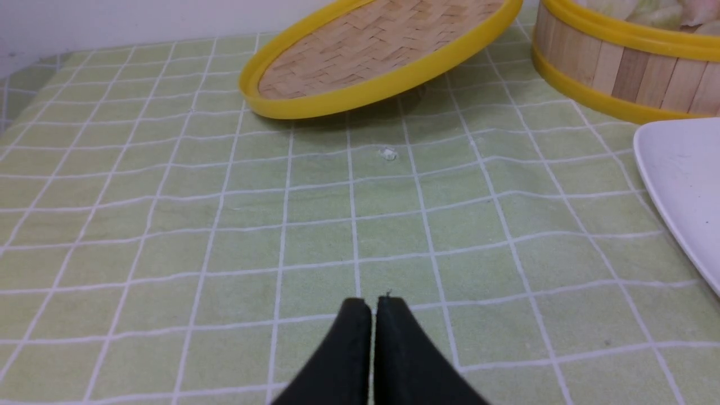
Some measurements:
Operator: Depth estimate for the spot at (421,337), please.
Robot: 9.5 cm.
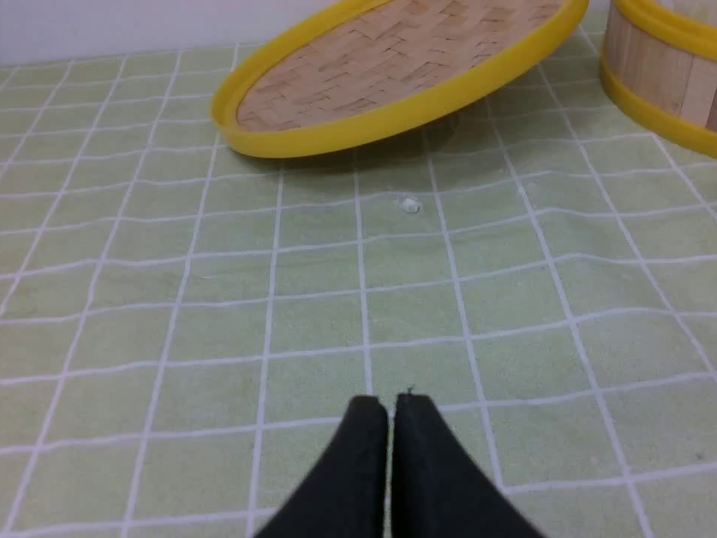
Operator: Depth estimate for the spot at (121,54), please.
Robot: 59.4 cm.
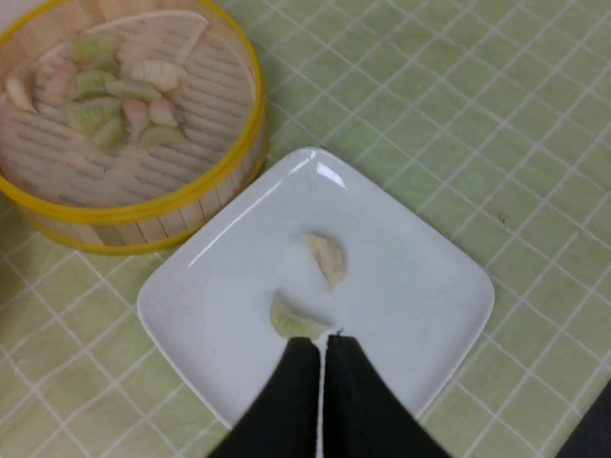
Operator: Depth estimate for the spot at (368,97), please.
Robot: 59.8 cm.
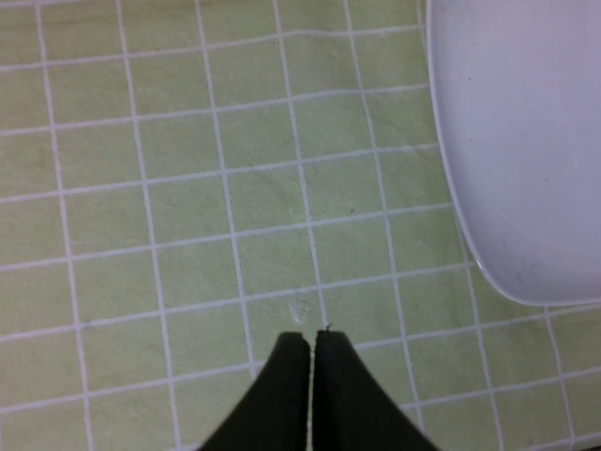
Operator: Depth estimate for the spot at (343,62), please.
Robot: 36.3 cm.
